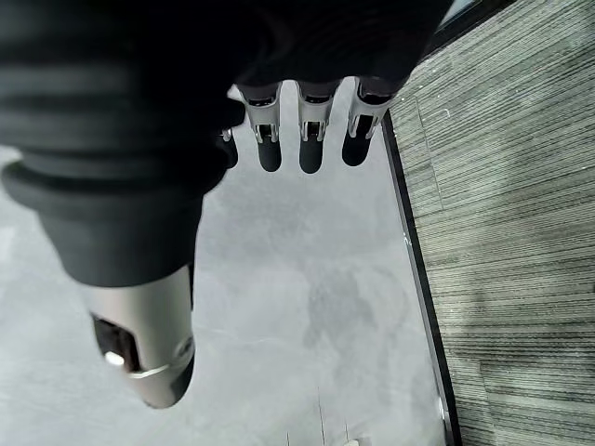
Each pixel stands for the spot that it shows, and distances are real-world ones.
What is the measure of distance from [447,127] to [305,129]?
0.714m

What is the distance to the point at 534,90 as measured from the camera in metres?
0.595

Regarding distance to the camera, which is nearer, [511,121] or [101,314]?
[101,314]

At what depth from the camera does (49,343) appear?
26.3cm

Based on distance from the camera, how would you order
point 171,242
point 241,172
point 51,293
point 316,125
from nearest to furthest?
point 171,242, point 316,125, point 51,293, point 241,172

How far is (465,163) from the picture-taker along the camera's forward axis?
27.22 inches

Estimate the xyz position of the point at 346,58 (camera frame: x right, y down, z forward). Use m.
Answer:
(0.015, -0.044, 0.072)

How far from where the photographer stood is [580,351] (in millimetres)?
509

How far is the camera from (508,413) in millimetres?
580

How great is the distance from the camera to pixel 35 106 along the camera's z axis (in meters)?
0.041

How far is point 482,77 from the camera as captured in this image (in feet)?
2.218

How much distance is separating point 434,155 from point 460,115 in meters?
0.104

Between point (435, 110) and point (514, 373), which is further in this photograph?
point (435, 110)

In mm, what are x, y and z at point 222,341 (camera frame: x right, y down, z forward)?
(-76, 132, 368)

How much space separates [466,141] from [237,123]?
2.605 feet

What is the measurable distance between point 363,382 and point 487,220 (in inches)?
17.46

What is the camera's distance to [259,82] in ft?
0.259

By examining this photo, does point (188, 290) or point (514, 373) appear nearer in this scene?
point (188, 290)

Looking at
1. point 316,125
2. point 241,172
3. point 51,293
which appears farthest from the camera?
point 241,172

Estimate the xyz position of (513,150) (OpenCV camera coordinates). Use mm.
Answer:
(486, -183, 617)

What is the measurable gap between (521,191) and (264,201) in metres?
0.539

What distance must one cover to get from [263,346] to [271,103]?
337 millimetres

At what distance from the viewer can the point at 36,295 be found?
263 millimetres
